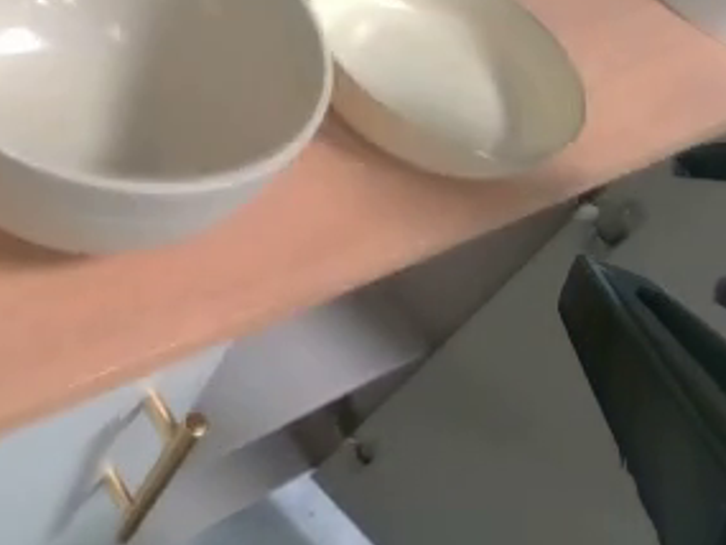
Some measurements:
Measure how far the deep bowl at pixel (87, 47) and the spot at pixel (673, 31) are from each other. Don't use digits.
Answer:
seventeen inches
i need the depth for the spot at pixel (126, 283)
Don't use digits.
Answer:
eleven inches
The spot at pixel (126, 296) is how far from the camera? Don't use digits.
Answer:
eleven inches
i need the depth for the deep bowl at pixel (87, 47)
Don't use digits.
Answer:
thirteen inches
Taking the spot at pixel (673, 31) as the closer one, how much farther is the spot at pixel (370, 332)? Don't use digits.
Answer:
eight inches
